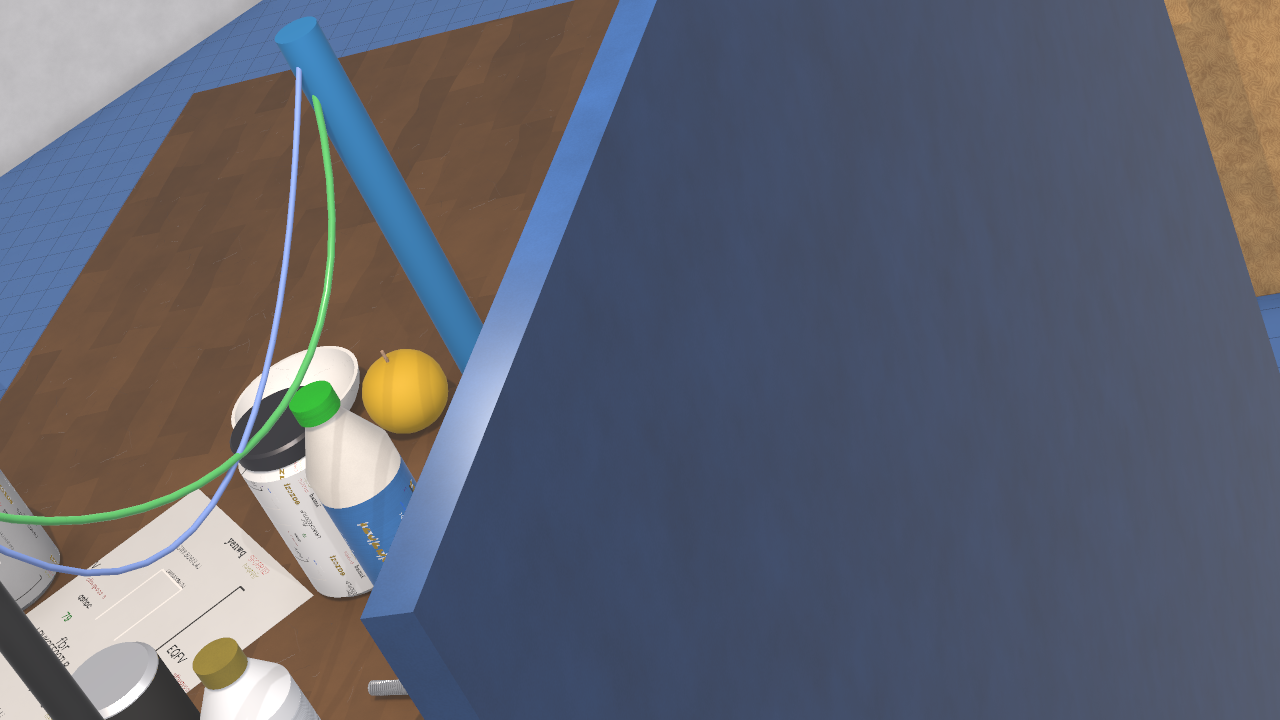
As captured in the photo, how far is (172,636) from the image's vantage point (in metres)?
1.683

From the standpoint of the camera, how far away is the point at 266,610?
5.457 ft

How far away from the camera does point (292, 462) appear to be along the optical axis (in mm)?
1565

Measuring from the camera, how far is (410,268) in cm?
139.1

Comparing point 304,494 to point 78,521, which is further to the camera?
point 304,494

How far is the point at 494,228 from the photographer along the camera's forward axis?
1950 millimetres

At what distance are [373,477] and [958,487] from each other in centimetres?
39.9

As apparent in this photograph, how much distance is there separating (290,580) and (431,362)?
0.190 meters

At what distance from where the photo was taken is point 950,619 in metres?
1.276

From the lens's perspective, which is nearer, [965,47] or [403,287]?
[965,47]

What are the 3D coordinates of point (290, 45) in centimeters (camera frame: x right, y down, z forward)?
(-19.0, -17.1, 130.3)

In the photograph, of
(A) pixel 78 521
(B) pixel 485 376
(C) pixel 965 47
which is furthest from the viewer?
(C) pixel 965 47

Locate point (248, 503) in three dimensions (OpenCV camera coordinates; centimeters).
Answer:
(-29.0, 10.6, 177.7)

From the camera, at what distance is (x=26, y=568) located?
1770mm

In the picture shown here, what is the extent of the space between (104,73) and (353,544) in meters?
2.770

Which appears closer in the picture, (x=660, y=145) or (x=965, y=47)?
(x=660, y=145)

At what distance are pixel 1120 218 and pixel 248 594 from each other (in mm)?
701

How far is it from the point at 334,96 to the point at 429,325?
1.844ft

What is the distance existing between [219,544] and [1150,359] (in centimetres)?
71.0

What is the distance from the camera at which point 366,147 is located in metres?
1.344

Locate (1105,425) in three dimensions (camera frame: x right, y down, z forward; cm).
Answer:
(32.2, 4.5, 165.7)

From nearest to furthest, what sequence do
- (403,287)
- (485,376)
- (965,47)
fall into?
(485,376)
(965,47)
(403,287)

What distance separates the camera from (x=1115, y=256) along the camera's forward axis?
1.767m
